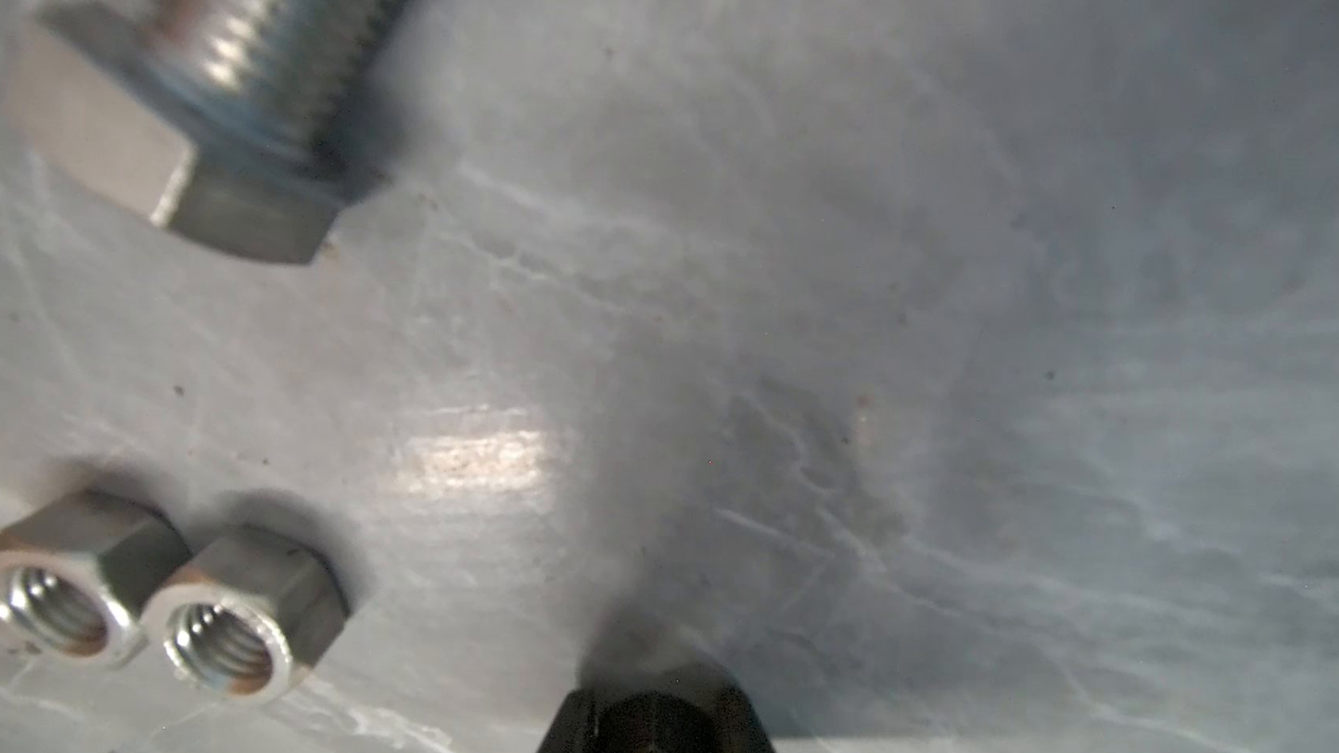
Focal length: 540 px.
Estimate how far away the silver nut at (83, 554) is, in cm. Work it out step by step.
True span ≈ 2.6 cm
Edges: (38, 645), (113, 497)
Apparent span = √((113 - 38)² + (645 - 497)²) = 166 px
Depth = focal length × true span / apparent span = 540 × 2.6 / 166 = 8.5 cm
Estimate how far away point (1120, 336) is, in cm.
6.7
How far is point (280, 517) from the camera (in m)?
0.09
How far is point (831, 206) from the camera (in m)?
0.06
